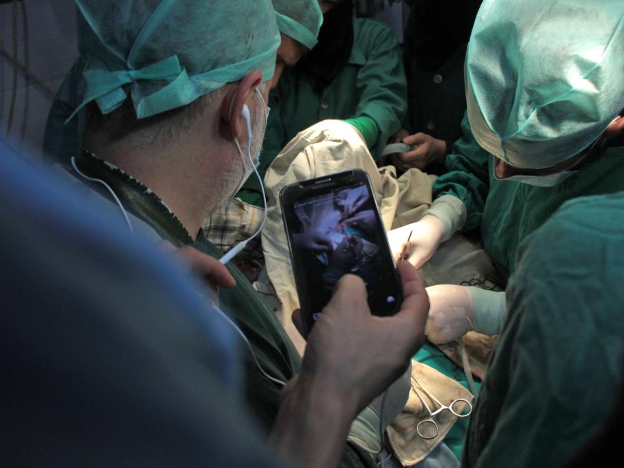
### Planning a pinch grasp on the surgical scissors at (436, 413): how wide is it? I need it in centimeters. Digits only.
7.6

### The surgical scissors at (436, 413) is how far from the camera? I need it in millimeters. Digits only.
773

